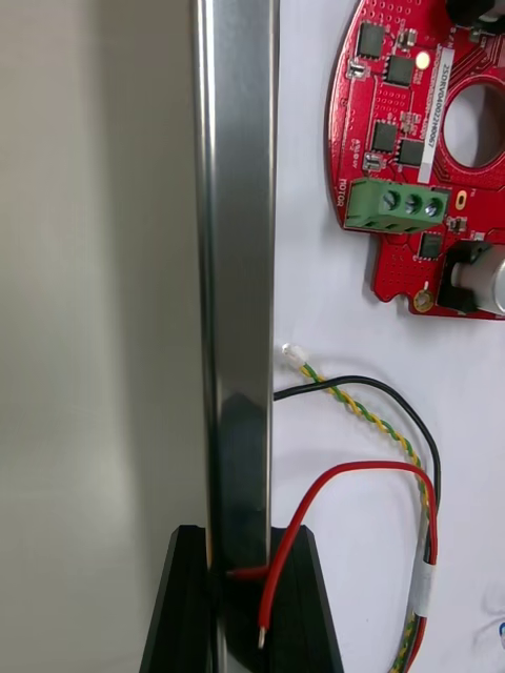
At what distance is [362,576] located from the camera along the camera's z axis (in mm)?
172

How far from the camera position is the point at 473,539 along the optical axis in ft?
0.622

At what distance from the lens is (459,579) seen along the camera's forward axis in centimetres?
19.5

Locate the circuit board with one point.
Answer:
(404,159)
